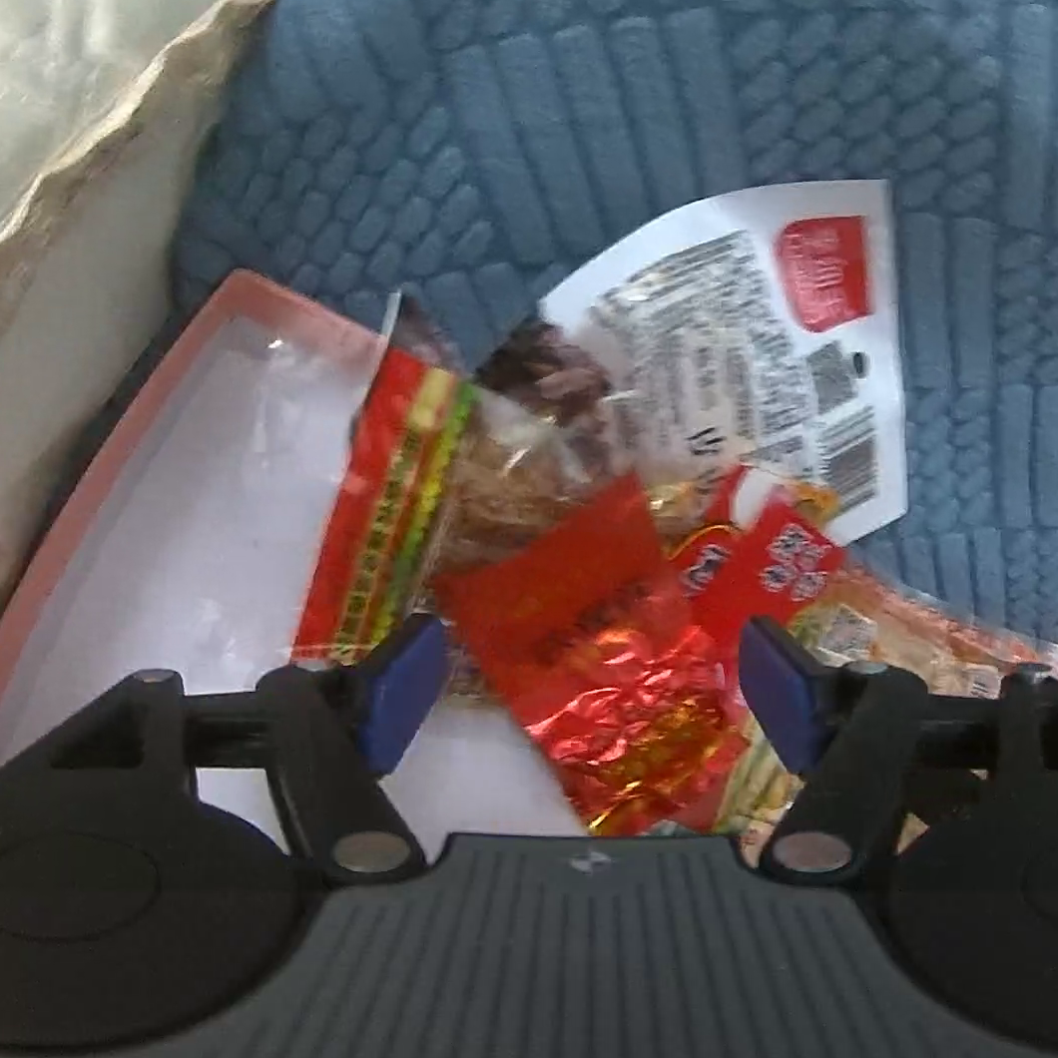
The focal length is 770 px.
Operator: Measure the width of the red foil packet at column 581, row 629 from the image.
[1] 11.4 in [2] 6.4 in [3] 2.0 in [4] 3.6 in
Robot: 3
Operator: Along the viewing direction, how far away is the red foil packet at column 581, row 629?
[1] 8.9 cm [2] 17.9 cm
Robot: 2
